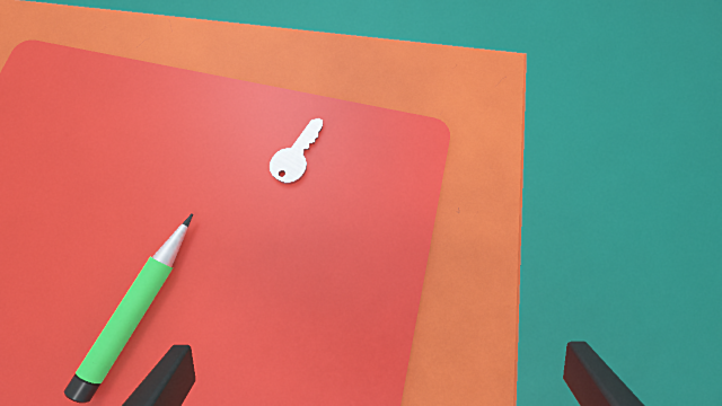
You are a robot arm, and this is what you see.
- please estimate depth for the key seen at (295, 156)
Give it in meters.
- ~0.243 meters
- How far does the marker seen at (124, 319) sit from the point at (254, 120)? Give it in meters.
- ~0.122 meters
- From the camera's viewpoint, is the point at (358, 70) closer in than the marker seen at (124, 319)?
- No
- Farther one, the point at (318, 384) or the point at (289, 95)?
- The point at (289, 95)
- How far is the point at (254, 120) from where the picture was taken? Give it in meters.
- ~0.254 meters
- Find the distance between the key seen at (295, 156) and the point at (468, 176). Give it in meters.
- ~0.095 meters
